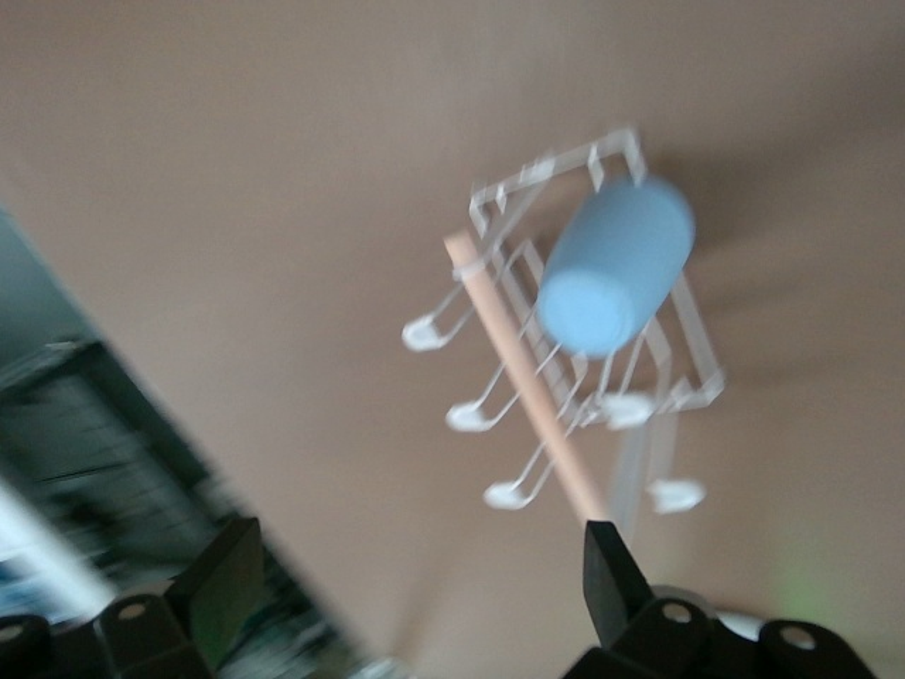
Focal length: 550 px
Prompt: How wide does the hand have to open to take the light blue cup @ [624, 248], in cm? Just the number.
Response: 6.7

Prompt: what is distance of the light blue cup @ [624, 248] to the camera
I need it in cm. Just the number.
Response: 28.3

